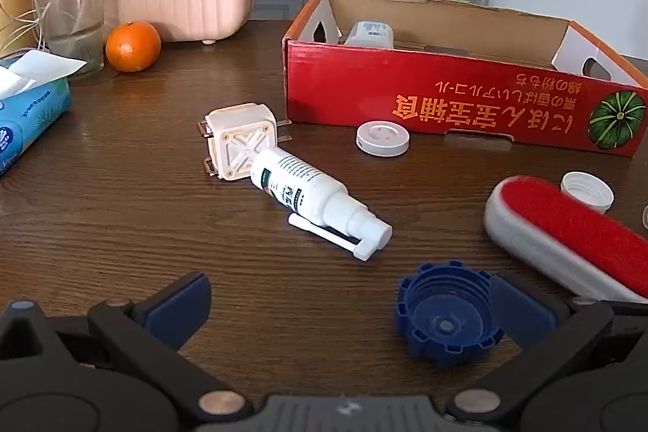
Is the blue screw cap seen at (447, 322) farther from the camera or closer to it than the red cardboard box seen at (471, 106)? closer
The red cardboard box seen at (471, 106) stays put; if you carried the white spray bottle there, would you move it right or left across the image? right
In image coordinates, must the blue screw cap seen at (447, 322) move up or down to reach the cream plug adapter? up
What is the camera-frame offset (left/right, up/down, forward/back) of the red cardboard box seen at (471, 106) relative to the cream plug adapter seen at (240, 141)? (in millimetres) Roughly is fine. 166 mm right, 32 mm up and 59 mm forward
